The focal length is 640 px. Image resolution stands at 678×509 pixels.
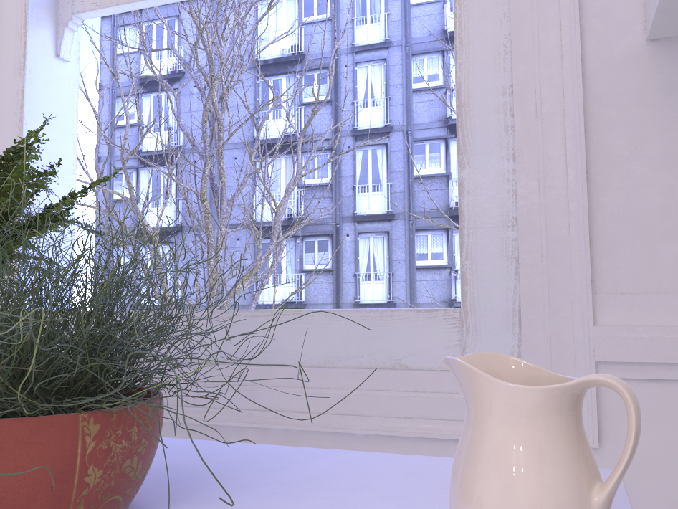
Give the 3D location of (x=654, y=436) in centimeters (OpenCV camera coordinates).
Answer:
(49, 28, 98)

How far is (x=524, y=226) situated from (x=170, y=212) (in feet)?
14.8

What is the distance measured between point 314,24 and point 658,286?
14.5 ft

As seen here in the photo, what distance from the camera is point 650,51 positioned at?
103 cm

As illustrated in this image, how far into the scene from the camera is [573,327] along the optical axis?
1.03m

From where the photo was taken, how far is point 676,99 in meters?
1.01

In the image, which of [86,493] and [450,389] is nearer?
[86,493]

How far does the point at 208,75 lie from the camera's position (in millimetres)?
3058

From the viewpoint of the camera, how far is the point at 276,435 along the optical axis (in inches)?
46.8

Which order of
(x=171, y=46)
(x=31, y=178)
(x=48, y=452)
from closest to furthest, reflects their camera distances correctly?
(x=48, y=452) < (x=31, y=178) < (x=171, y=46)

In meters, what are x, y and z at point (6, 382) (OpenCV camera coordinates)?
(-0.27, 0.10, 0.51)

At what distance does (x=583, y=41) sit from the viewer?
3.48ft

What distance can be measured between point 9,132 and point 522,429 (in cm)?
146

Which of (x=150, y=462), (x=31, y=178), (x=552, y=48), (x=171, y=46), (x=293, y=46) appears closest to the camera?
(x=150, y=462)

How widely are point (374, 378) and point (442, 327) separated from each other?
15cm

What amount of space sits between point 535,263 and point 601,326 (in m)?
0.14

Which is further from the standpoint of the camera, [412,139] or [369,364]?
[412,139]

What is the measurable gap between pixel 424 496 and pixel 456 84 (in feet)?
2.53

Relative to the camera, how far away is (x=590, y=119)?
41.2 inches

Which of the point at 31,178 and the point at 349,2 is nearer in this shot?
the point at 31,178

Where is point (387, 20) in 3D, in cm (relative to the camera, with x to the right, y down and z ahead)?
(36, -175, 474)

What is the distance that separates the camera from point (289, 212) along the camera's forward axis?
4.89 m

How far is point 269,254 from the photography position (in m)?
3.13
